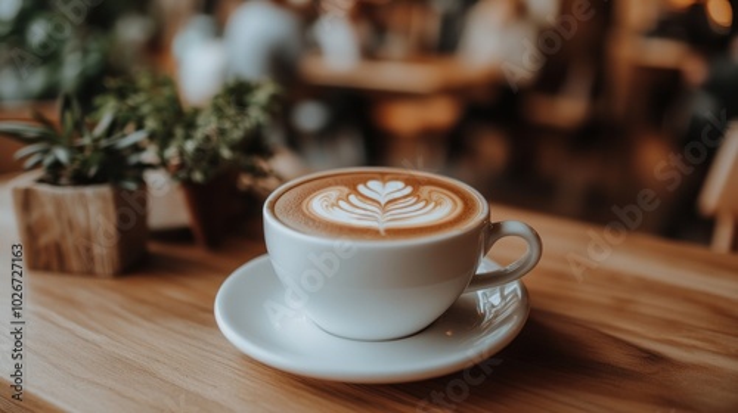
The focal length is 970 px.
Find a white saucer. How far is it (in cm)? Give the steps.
Position in the image: (363, 359)
Opposite edges: (219, 326), (511, 338)
Span in the image = sqrt((511 - 219)^2 + (338 - 326)^2) = 292 px
True span: about 14.1 cm
Depth = focal length * true span / span in the image = 970 * 14.1 / 292 = 46.8 cm
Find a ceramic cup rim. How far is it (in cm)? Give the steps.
Position in the image: (378, 241)
Opposite edges: (263, 208), (487, 211)
Span in the image = sqrt((487 - 263)^2 + (211 - 208)^2) = 224 px
True span: about 10.8 cm
Depth = focal length * true span / span in the image = 970 * 10.8 / 224 = 46.8 cm
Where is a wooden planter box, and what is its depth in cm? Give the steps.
Position in the image: (80, 226)
Opposite edges: (16, 217), (146, 236)
Span in the image = sqrt((146 - 16)^2 + (236 - 217)^2) = 131 px
True span: about 7.4 cm
Depth = focal length * true span / span in the image = 970 * 7.4 / 131 = 54.8 cm
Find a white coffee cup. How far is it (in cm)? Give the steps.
Position in the image: (383, 248)
Opposite edges: (267, 248), (539, 248)
Span in the image = 539 - 267 = 272 px
True span: about 12.8 cm
Depth = focal length * true span / span in the image = 970 * 12.8 / 272 = 45.6 cm
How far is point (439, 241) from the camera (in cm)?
44.2
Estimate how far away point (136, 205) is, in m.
0.563
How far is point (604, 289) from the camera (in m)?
0.551
